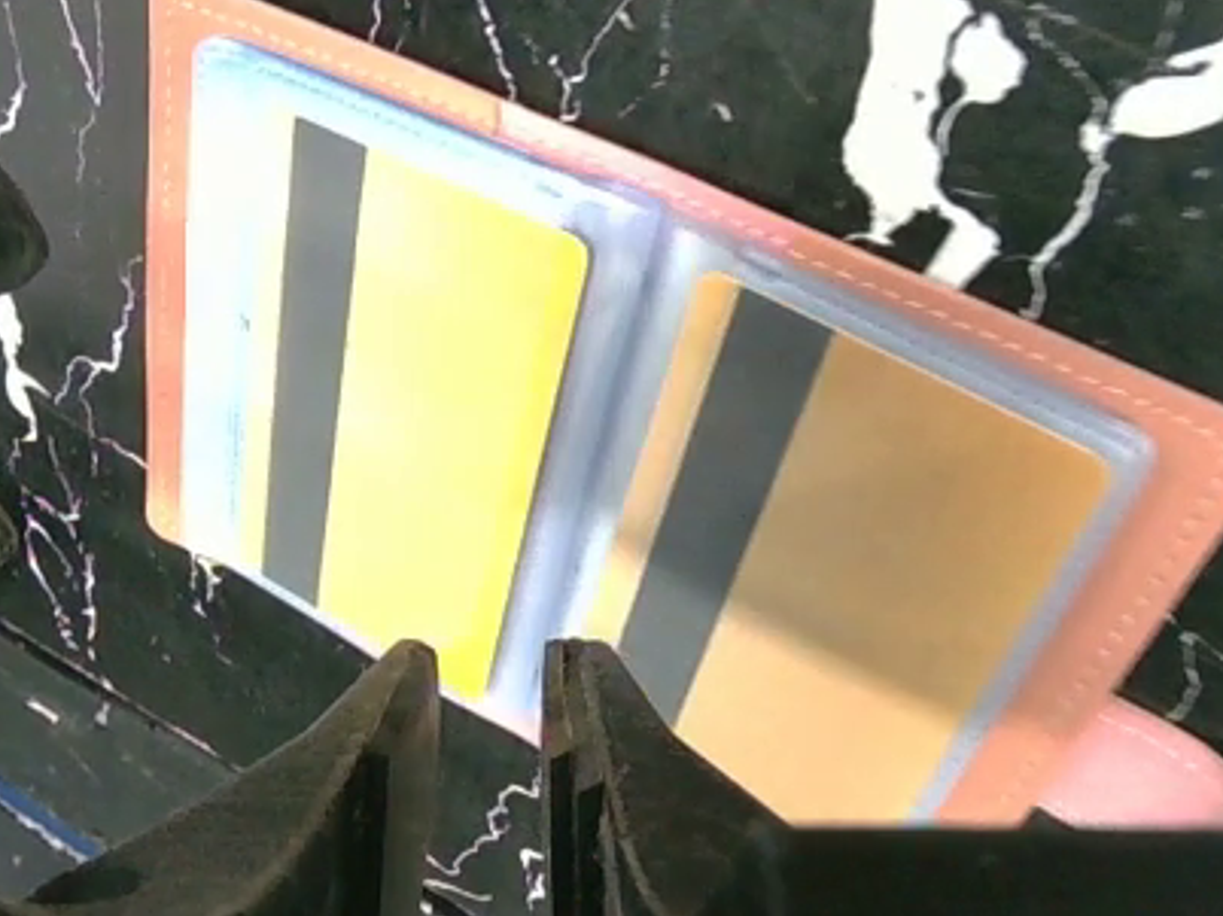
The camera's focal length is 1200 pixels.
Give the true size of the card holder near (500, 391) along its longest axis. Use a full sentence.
The real-world length of the card holder near (500, 391) comes to approximately 15.8 cm.

